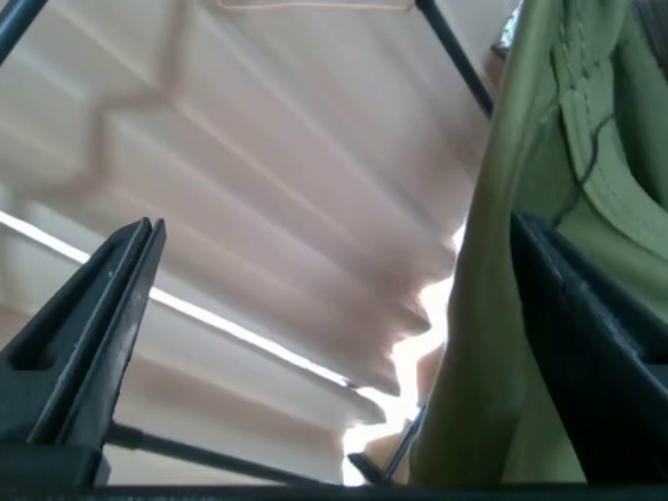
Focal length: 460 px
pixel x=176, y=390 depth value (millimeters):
782
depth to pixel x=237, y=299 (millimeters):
760
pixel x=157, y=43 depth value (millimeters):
576
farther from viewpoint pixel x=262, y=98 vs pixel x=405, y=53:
pixel x=405, y=53
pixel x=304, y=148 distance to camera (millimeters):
785
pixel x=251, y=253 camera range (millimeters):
778
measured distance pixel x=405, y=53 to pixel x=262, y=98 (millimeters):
319
